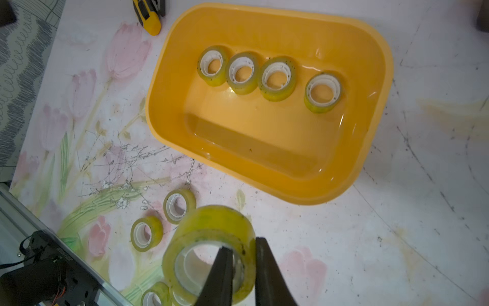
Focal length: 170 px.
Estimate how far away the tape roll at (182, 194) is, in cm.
24.3
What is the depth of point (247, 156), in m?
0.23
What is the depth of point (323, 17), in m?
0.16
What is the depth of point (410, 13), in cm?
19.6
